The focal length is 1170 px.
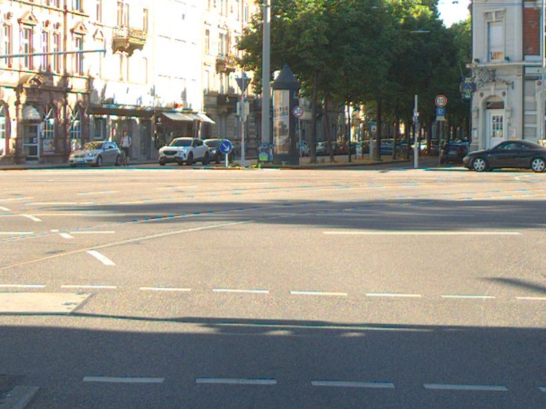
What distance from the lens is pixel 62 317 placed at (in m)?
8.85

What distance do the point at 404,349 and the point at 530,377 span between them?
1042 mm

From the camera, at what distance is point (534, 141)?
49.0 m

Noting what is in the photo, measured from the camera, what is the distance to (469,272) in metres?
12.6

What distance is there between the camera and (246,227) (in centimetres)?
1742

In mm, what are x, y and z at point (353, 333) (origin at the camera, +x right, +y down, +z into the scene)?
(599, 902, 8720)

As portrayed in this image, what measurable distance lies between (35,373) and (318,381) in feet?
5.67

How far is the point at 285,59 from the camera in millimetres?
70802

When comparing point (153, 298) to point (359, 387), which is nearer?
point (359, 387)

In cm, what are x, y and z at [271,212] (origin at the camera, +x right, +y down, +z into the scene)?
(-3, 14, 2027)

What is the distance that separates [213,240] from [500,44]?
1793 inches

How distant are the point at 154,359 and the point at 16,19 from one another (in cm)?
6179

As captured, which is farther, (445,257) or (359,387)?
(445,257)

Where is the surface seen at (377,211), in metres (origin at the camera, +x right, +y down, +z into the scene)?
(1.84, 0.11, 20.75)

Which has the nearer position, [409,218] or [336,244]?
[336,244]

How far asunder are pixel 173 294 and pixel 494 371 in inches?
148

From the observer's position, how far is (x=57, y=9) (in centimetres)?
7156

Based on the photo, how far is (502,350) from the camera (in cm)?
823

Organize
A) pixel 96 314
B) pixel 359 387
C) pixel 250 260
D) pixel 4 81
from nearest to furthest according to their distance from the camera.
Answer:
1. pixel 359 387
2. pixel 96 314
3. pixel 250 260
4. pixel 4 81

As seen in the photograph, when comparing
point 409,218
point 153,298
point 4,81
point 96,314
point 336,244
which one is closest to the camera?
point 96,314

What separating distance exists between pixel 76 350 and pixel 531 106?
5201cm

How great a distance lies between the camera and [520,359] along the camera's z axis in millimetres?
8002

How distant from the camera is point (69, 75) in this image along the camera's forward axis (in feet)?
240
